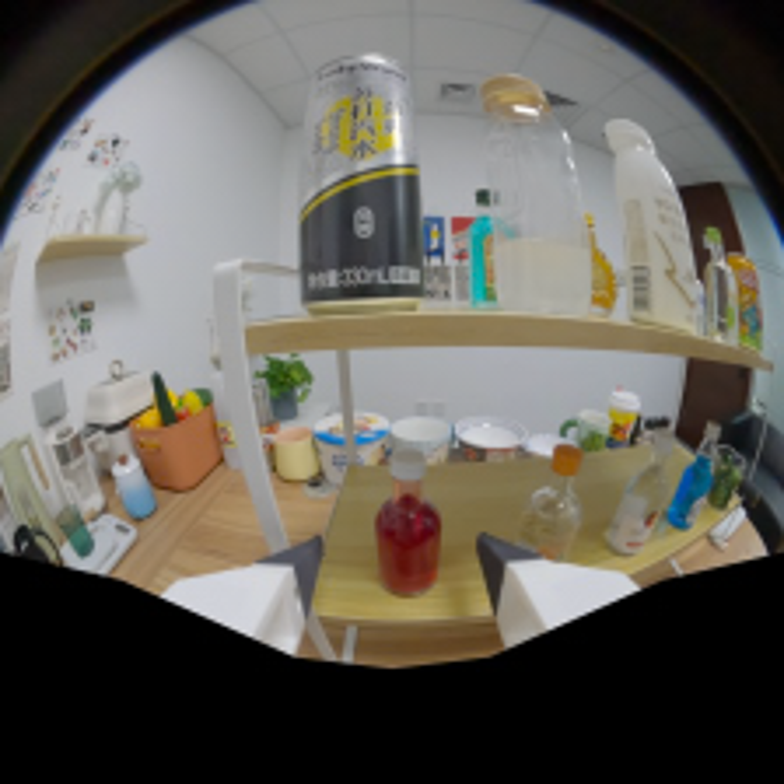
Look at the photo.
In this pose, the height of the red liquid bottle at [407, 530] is 3.8 inches.
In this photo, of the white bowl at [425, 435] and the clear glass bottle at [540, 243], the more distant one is the white bowl.
